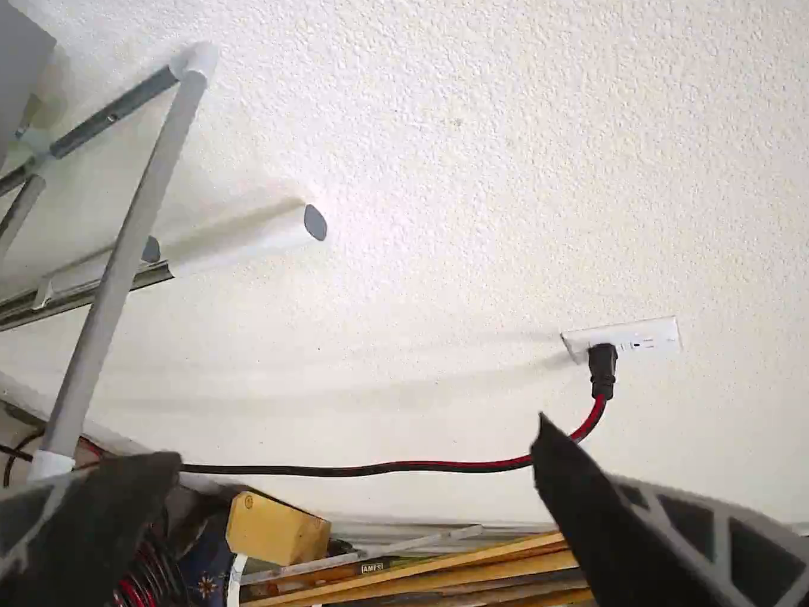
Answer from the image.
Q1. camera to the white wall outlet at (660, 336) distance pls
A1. 0.569 metres

